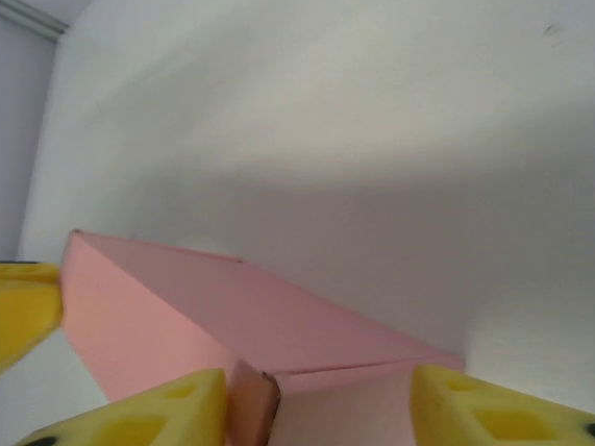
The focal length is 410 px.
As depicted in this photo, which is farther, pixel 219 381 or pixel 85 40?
pixel 85 40

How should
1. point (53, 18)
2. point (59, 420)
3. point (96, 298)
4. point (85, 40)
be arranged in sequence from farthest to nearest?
point (53, 18)
point (85, 40)
point (59, 420)
point (96, 298)

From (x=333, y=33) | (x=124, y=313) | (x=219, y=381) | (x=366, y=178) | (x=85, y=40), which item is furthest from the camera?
(x=85, y=40)

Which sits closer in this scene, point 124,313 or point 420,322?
point 124,313

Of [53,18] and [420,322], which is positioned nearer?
[420,322]

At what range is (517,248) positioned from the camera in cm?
14.9

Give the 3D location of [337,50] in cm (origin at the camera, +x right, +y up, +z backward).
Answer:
(2.3, 9.9, -23.4)

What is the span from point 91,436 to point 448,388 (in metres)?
0.064

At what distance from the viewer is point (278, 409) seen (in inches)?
3.26

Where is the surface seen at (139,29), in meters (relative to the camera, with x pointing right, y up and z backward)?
(-0.174, 0.212, -0.453)

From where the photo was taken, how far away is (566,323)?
0.438ft

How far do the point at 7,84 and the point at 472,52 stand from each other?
2.373 feet

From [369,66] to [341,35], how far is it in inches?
1.31

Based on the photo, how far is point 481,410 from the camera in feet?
0.226

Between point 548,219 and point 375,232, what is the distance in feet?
0.241

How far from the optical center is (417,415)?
0.089 metres

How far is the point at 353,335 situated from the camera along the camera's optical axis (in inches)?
5.60

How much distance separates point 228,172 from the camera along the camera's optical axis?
0.284m

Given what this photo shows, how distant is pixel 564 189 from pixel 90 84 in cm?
55.8

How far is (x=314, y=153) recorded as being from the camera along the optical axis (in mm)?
231

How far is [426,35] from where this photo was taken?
194 millimetres

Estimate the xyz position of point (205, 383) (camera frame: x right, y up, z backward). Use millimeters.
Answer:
(-19, -33, -84)

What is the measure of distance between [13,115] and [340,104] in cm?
63.7
